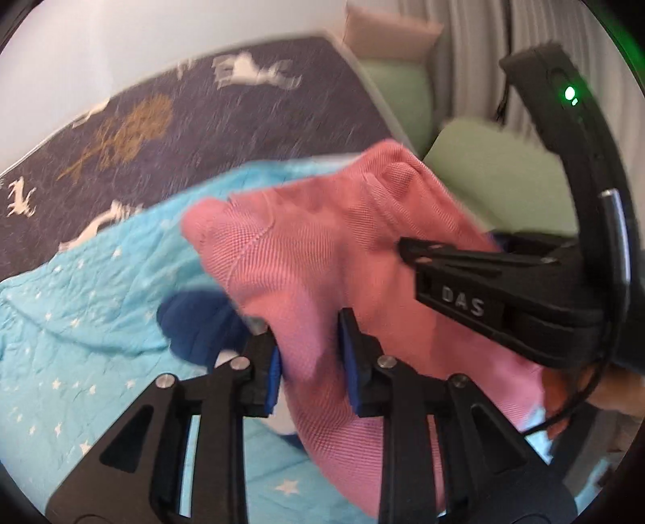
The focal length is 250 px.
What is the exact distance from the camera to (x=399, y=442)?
47 millimetres

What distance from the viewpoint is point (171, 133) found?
52.0 cm

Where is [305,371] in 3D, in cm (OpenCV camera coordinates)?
(-0.3, 4.8, 9.3)

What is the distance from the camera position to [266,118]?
560mm

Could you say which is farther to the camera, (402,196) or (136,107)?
(136,107)

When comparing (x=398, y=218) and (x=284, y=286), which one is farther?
(x=398, y=218)

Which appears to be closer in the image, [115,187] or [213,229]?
[213,229]

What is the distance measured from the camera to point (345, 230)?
0.143 m

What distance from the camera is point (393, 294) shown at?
5.62 inches

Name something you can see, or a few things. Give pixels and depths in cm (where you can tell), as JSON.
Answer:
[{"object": "dark patterned blanket", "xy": [242, 133], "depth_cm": 54.4}, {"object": "pink mesh garment", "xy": [323, 250]}, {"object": "turquoise star quilt", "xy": [81, 323]}]

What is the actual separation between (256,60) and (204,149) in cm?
36.5

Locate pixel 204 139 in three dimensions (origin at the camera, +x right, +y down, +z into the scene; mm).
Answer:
(-269, -285, 529)

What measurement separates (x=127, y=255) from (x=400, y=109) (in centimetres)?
87.7

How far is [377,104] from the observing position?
62.4 cm

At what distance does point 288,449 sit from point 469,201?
69.6 centimetres

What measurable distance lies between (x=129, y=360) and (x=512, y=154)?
0.914 m

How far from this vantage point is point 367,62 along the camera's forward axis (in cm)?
65.3

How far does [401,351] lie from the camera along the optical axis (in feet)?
0.411
